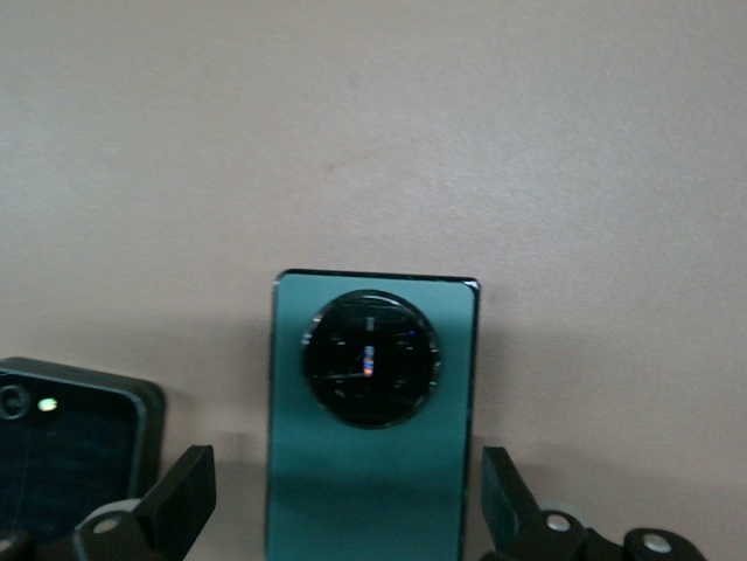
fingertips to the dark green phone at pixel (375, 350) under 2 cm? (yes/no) no
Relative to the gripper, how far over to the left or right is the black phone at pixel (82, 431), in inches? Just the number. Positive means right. -3.8
